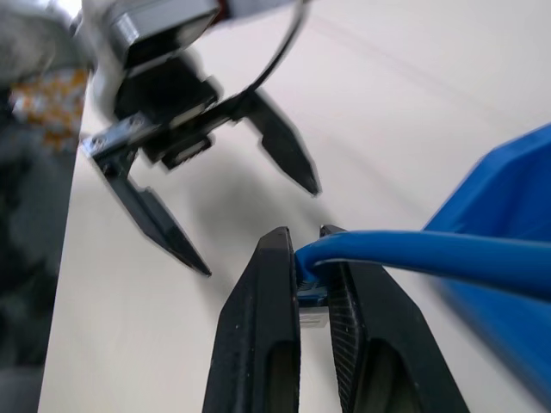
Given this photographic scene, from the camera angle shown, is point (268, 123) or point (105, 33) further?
point (268, 123)

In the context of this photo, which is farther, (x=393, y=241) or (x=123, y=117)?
(x=123, y=117)

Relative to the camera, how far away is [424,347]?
0.193 feet

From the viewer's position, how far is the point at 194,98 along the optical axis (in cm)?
17.9

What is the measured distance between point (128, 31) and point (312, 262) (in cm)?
11.3

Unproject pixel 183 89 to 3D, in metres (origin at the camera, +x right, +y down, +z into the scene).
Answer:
(-0.046, -0.062, 0.178)

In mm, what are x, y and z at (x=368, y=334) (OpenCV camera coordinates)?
(17, 23, 60)

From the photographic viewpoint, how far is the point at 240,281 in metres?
0.073

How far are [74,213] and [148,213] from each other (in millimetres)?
194

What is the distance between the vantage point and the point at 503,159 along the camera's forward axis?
0.509 feet

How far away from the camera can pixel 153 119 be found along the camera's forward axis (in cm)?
17.1

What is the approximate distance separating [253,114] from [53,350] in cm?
20.5

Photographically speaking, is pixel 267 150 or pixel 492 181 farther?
pixel 267 150

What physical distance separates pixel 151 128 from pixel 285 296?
137 millimetres

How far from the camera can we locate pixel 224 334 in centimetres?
6.3

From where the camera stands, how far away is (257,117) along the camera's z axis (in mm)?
209

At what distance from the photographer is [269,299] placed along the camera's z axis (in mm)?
63
